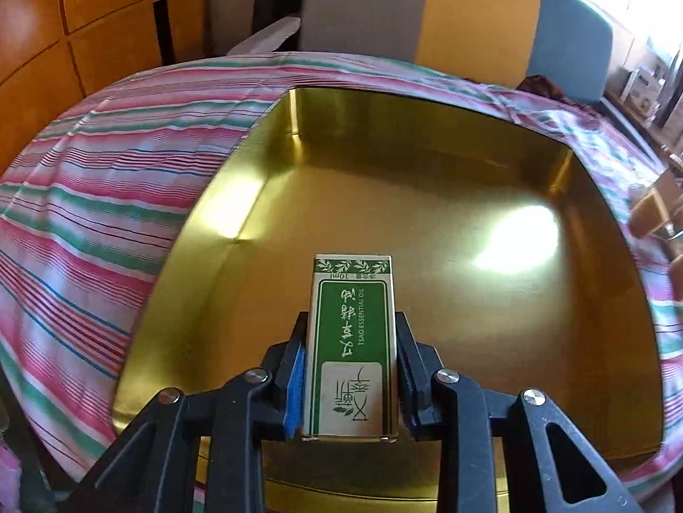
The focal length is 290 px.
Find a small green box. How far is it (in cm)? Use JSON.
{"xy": [350, 385], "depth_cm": 8.2}
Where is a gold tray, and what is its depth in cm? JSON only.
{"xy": [517, 274], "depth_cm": 18.5}
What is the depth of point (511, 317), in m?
0.165
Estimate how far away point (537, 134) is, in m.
0.221
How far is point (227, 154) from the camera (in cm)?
24.8
